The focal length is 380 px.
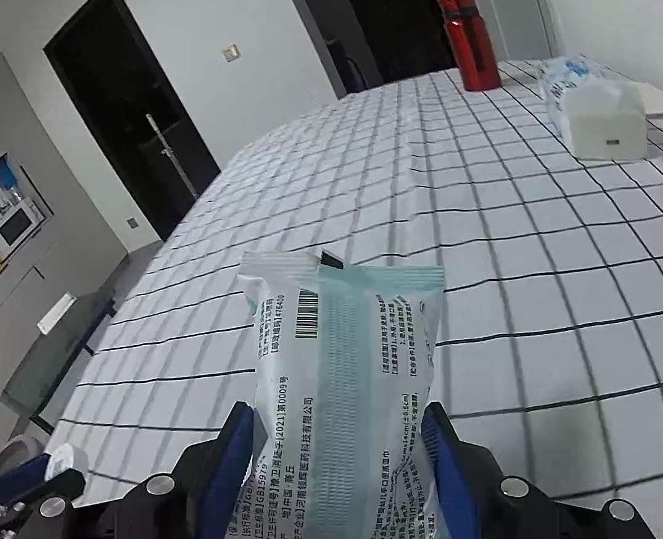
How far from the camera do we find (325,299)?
0.114 meters

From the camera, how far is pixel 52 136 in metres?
2.338

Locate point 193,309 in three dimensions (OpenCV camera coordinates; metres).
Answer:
(-0.134, 0.036, 0.353)

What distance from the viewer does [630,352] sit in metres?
0.150

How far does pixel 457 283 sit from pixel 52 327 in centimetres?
199.4

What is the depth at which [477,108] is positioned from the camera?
509 millimetres

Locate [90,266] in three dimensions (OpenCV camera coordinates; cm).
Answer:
(-194.0, -9.3, 263.2)

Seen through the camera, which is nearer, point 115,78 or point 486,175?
point 486,175

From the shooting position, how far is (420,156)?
0.423 m

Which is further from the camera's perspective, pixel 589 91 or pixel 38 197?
pixel 38 197

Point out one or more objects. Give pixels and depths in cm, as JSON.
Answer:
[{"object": "pale blue mask packet", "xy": [343, 397], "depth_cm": 9.8}]

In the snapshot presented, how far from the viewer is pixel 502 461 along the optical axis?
140 mm

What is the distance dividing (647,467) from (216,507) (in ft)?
0.560

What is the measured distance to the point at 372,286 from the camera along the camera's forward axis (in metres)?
0.121

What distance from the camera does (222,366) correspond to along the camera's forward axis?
0.269 metres

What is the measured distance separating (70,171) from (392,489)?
11.180 ft

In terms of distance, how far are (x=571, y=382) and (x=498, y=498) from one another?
0.126 meters

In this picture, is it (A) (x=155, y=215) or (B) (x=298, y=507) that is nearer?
(B) (x=298, y=507)
